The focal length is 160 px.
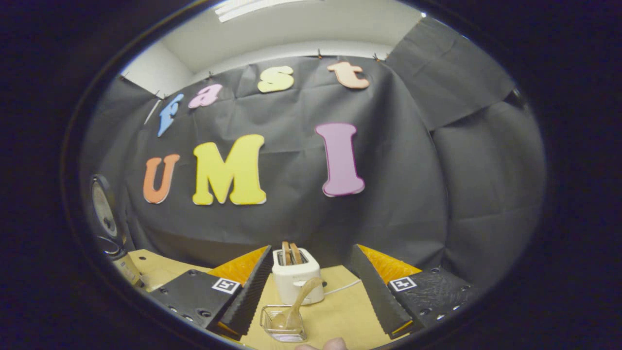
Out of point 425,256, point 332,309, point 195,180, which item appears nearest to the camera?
point 332,309

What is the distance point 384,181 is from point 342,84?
0.566 m

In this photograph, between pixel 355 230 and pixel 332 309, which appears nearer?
pixel 332 309

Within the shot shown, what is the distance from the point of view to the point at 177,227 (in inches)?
20.57

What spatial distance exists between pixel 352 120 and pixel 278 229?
21.88 inches

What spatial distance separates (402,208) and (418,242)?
0.601 ft

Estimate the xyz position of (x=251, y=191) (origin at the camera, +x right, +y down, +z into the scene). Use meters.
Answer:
(-0.200, 0.007, 0.549)

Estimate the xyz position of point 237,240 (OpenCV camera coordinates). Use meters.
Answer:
(-0.261, 0.216, 0.528)

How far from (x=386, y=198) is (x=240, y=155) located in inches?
23.37

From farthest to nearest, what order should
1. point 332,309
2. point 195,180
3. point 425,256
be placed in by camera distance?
point 195,180
point 425,256
point 332,309

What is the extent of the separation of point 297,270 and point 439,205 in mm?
624

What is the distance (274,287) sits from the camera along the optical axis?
466 millimetres

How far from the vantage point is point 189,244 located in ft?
1.689

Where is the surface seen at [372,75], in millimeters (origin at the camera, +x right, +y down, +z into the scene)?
(357, -715, 606)

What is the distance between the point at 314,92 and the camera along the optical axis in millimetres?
624

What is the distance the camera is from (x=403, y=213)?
1.769 ft

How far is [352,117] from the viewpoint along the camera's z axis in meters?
0.578

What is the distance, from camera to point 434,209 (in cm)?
50.6

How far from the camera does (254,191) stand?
0.549 m

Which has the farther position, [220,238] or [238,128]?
[238,128]

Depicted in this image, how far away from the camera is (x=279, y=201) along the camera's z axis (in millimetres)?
541

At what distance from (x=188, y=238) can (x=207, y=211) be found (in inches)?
7.27
